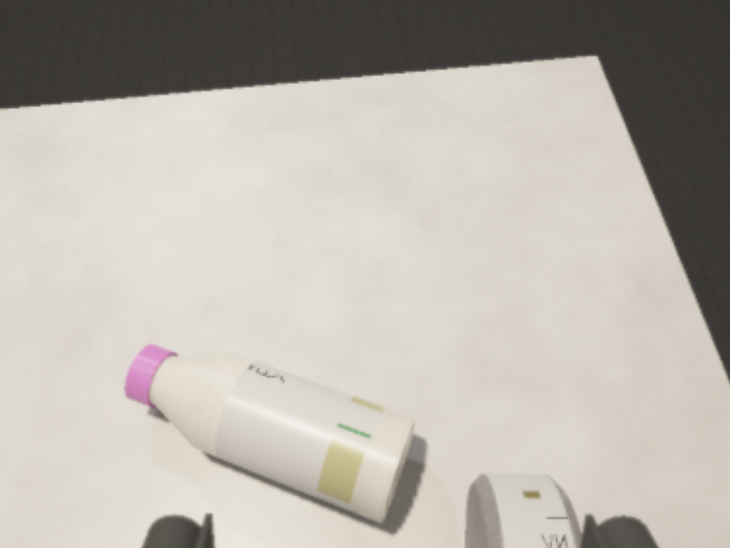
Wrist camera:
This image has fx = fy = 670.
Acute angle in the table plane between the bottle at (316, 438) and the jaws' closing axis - 21 deg
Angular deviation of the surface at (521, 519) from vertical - 65 deg
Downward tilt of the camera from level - 60 deg
